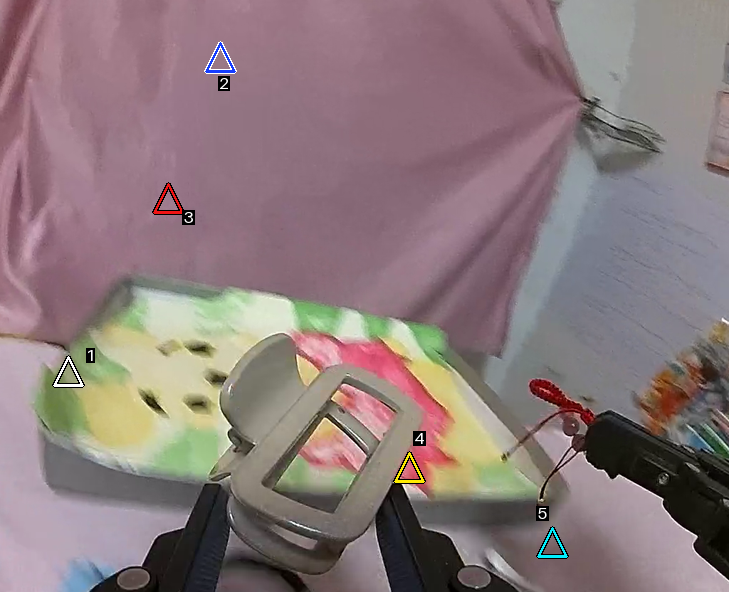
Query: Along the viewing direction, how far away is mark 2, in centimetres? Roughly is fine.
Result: 82
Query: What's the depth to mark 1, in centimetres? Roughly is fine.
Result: 21
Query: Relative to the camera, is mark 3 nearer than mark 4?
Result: No
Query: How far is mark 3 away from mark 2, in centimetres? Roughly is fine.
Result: 34
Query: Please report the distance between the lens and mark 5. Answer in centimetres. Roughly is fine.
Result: 27
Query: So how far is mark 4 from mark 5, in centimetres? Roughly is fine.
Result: 13
